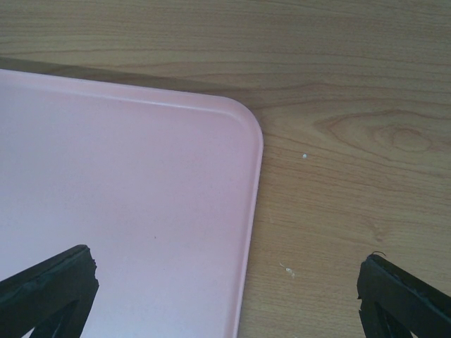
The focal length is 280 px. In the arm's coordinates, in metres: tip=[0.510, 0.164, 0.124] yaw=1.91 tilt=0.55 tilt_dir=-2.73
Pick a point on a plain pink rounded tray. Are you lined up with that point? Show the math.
Plain pink rounded tray: at (139, 174)
Spot straight below the gripper: (236, 229)
Offset right in the image ≈ -0.073 m
Offset up in the image ≈ 0.040 m
Image right, in the arm's axes = (cos(yaw), sin(yaw)) = (cos(1.91), sin(1.91)) = (-0.333, 0.943)
Image up, in the arm's axes = (-sin(yaw), cos(yaw)) = (-0.943, -0.333)
Move = offset right * image right + offset up * image up = -0.073 * (-0.333, 0.943) + 0.040 * (-0.943, -0.333) = (-0.013, -0.082) m
Goal = tip + move = (0.510, 0.164) + (-0.013, -0.082) = (0.497, 0.082) m
Distance to move = sqrt((-0.013)^2 + (-0.082)^2) = 0.083 m
Lined up (within 0.02 m)? 0.083 >= 0.02, so no
